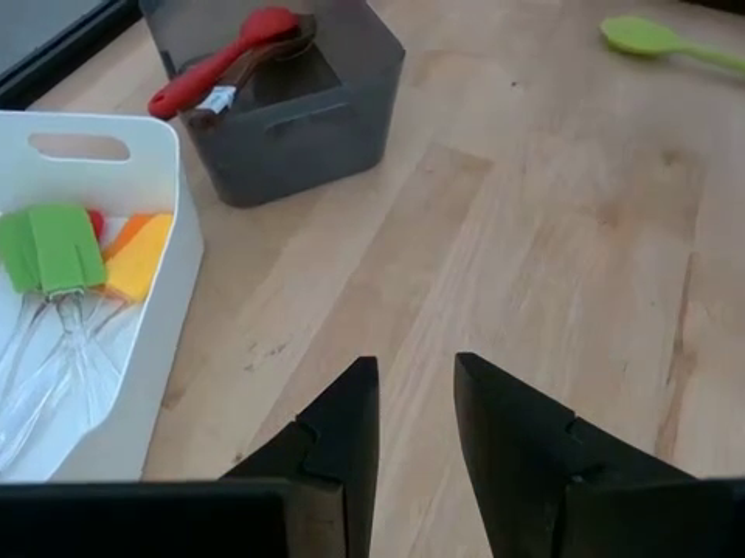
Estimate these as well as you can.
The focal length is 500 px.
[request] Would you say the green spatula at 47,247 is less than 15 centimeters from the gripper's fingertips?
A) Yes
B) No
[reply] B
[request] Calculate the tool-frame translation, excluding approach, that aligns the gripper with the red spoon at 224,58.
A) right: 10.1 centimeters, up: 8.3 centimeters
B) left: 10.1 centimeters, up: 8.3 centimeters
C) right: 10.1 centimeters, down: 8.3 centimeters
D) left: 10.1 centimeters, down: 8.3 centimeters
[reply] B
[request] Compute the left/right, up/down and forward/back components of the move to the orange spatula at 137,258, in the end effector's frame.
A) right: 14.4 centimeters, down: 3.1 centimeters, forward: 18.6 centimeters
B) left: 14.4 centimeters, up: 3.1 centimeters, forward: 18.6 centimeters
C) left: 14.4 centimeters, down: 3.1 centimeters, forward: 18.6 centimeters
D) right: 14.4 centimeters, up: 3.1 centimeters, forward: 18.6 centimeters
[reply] C
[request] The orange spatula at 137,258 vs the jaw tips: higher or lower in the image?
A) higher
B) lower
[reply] A
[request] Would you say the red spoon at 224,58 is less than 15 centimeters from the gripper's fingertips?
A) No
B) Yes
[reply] A
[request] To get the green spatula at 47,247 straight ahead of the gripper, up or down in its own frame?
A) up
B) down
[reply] B
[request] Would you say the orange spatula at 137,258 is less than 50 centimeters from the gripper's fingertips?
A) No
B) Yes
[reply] B
